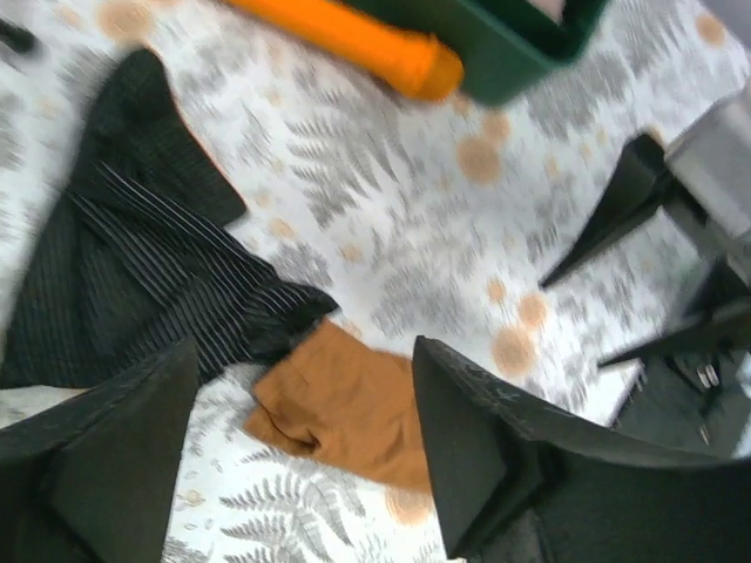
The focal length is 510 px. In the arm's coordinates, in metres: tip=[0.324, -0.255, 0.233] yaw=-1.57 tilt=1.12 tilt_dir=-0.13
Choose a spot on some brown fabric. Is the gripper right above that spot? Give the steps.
Brown fabric: pixel (335, 413)
Going straight down, the gripper lands at: (229, 380)
Offset right in the image ≈ 0.070 m
Offset up in the image ≈ -0.022 m
Image right, in the arm's axes = (cos(yaw), sin(yaw)) = (cos(-1.57), sin(-1.57)) = (0.001, -1.000)
Image up, in the arm's axes = (-sin(yaw), cos(yaw)) = (1.000, 0.001)
Move = offset right · image right + offset up · image up = 0.070 · (0.001, -1.000) + (-0.022) · (1.000, 0.001) = (-0.022, -0.070) m
New position = tip + move = (0.324, -0.255) + (-0.022, -0.070) = (0.302, -0.325) m
Length of the move = √((-0.022)² + (-0.070)²) = 0.073 m
Lined up (within 0.02 m)? 0.073 ≥ 0.02, so no
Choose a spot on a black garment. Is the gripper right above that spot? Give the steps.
Black garment: pixel (141, 280)
Going straight down, the gripper lands at: (229, 380)
Offset right in the image ≈ -0.064 m
Offset up in the image ≈ 0.064 m
Image right, in the arm's axes = (cos(yaw), sin(yaw)) = (cos(-1.57), sin(-1.57)) = (0.001, -1.000)
Image up, in the arm's axes = (-sin(yaw), cos(yaw)) = (1.000, 0.001)
Move = offset right · image right + offset up · image up = -0.064 · (0.001, -1.000) + 0.064 · (1.000, 0.001) = (0.064, 0.064) m
New position = tip + move = (0.324, -0.255) + (0.064, 0.064) = (0.388, -0.191) m
Length of the move = √(0.064² + 0.064²) = 0.091 m
Lined up (within 0.02 m)? 0.091 ≥ 0.02, so no
